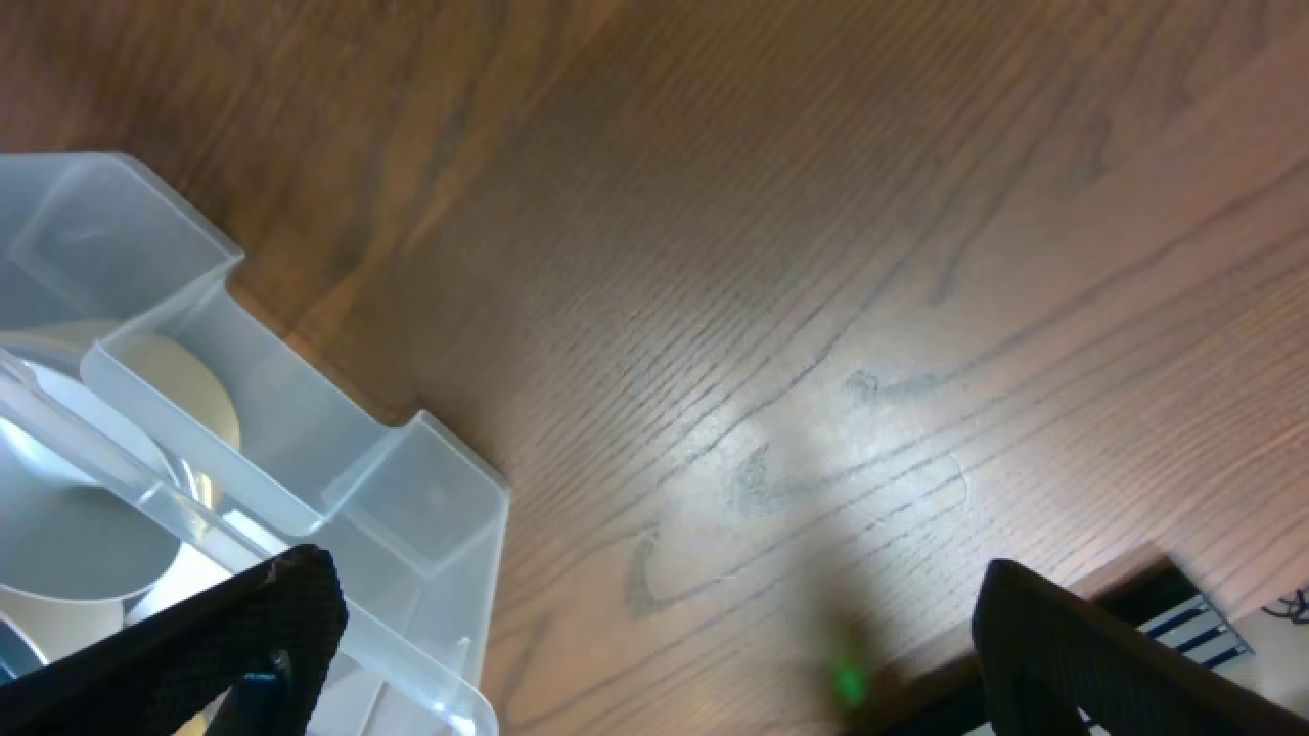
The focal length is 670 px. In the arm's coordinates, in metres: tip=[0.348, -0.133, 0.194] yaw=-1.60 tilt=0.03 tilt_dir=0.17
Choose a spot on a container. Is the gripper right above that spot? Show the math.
Container: pixel (170, 411)
Spot straight below the gripper: (654, 259)
Gap right in the image: about -0.156 m
Gap up in the image: about -0.029 m
Image right, in the arm's axes = (cos(yaw), sin(yaw)) = (cos(-1.60), sin(-1.60)) = (-0.029, -1.000)
Image up, in the arm's axes = (-sin(yaw), cos(yaw)) = (1.000, -0.029)
Move = gap right * image right + gap up * image up = -0.156 * (-0.029, -1.000) + (-0.029) * (1.000, -0.029) = (-0.024, 0.157) m
Target = tip + move = (0.348, -0.133) + (-0.024, 0.157) = (0.324, 0.024) m
Distance to move = sqrt((-0.024)^2 + 0.157^2) = 0.159 m
Lined up (within 0.02 m)? 0.159 >= 0.02, so no
